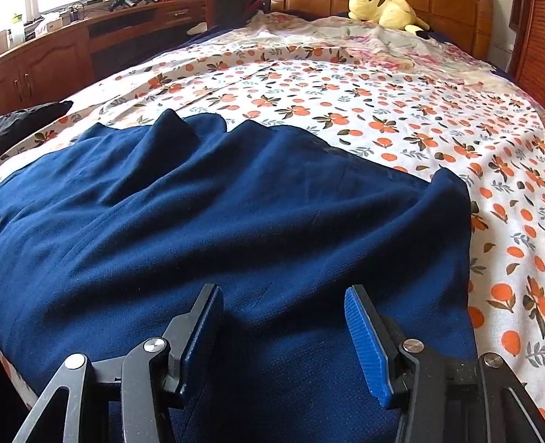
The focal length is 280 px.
pixel (298,403) depth (from camera) (millimetres):
111
pixel (180,292) depth (from camera) (millimetres):
152
pixel (506,236) → pixel (140,179) length (millimetres):
334
pixel (286,271) depth (millimetres):
160
3D distance between pixel (375,117) and pixel (298,403) (millimetres):
379
farthest of pixel (375,117) and pixel (506,236):
pixel (375,117)
sensor-to-pixel (259,342) distance (millimetres):
131
